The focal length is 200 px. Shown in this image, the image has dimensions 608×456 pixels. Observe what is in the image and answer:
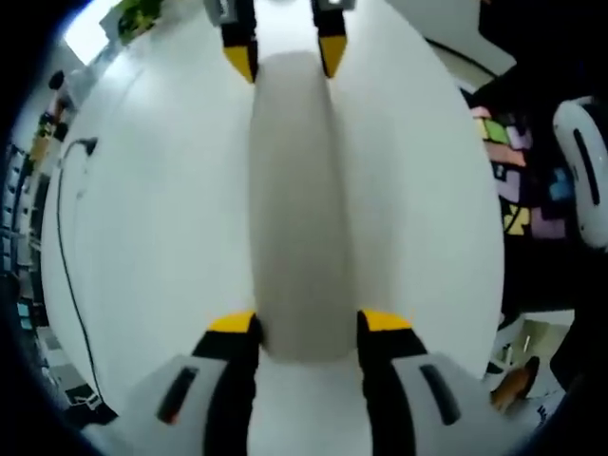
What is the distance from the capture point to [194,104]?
0.538 feet

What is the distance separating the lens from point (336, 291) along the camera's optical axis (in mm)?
96

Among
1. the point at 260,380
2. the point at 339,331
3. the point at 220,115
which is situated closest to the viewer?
the point at 339,331

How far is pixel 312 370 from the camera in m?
0.120

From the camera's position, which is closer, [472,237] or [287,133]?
[287,133]

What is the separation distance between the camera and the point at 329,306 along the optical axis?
0.093 metres

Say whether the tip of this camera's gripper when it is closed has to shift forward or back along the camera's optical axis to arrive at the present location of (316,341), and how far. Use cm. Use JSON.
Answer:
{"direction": "back", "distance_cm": 3.6}

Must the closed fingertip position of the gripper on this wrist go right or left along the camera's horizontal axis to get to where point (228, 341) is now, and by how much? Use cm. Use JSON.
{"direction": "left", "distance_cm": 3.4}

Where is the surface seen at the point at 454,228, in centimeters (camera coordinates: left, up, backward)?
(-12.2, -0.3, -13.5)

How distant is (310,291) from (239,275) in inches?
2.52

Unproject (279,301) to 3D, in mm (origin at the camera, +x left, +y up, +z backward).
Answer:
(15, -39, -95)

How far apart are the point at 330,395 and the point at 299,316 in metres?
0.096

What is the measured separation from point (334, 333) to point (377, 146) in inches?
5.50

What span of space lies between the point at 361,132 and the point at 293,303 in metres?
0.140

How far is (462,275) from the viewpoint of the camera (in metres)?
0.128

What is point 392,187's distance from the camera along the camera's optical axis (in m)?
0.142

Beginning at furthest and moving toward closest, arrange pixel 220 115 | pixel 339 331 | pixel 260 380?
pixel 220 115 → pixel 260 380 → pixel 339 331

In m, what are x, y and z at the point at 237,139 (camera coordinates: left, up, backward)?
(0.063, 0.074, -0.152)

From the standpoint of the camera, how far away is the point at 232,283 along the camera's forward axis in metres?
0.132

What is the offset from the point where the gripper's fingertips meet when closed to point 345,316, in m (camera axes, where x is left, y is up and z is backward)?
(-0.021, 0.003, 0.030)

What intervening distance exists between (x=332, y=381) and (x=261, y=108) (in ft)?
0.670

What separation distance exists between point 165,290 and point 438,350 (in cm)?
24.0

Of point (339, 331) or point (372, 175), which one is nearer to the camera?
point (339, 331)

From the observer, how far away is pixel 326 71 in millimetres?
126

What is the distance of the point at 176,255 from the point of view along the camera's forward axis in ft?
0.449

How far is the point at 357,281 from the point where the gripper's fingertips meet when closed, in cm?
3.8

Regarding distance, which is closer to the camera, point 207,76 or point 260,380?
point 260,380
